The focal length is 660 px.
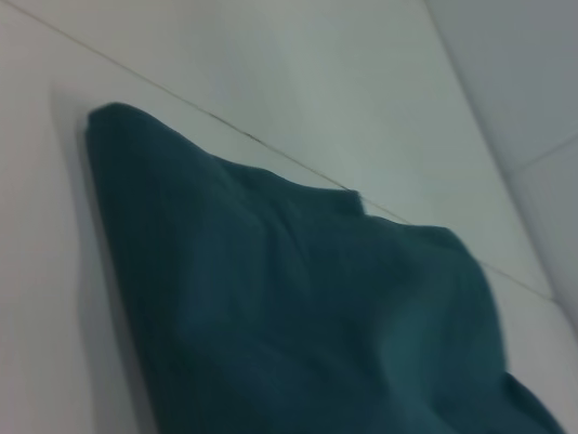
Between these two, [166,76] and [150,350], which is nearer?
[150,350]

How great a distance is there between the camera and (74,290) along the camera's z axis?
25.4 centimetres

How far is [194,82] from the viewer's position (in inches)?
15.83

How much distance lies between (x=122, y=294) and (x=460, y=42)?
35.23 inches

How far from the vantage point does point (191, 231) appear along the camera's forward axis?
27.9 cm

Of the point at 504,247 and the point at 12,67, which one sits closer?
the point at 12,67

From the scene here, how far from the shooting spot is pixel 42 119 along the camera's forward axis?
11.26 inches

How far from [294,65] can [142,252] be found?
1.015ft

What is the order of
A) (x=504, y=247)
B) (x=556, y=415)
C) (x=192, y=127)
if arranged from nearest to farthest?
(x=192, y=127), (x=556, y=415), (x=504, y=247)

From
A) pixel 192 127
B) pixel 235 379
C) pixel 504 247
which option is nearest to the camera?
pixel 235 379

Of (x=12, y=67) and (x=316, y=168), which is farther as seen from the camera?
(x=316, y=168)

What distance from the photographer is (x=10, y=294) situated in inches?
9.12

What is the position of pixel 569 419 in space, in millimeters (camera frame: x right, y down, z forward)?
(271, 196, 646)

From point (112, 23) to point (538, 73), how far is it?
2.442 feet

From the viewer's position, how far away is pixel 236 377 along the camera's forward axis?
9.68 inches

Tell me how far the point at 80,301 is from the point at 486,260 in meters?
0.524

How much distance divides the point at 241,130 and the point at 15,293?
21.5cm

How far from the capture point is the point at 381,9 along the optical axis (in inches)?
33.77

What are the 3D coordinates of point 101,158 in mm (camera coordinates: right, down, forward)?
(-83, -26, 292)

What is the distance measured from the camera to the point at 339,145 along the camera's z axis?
534 mm

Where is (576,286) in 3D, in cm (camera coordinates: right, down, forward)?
(36.2, 8.8, 84.4)

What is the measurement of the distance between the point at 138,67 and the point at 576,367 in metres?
0.625

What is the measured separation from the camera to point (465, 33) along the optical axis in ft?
3.413
